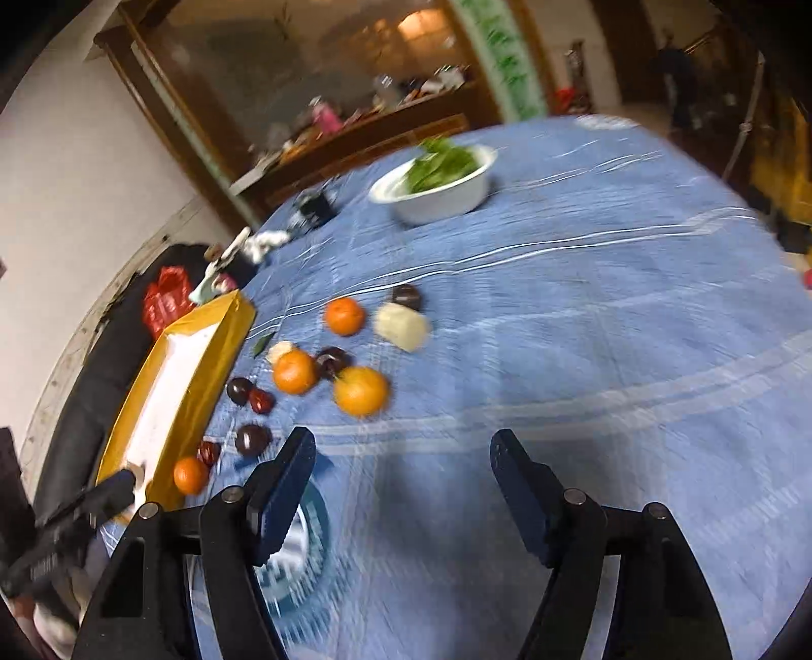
Moving the yellow tray at 232,310 away from the photo's centre by pushing: which side is the pusher on, right or left?
Right.
If this image were projected onto a see-through screen, is the yellow tray at 232,310 on the right or left for viewers behind the screen?
Right.
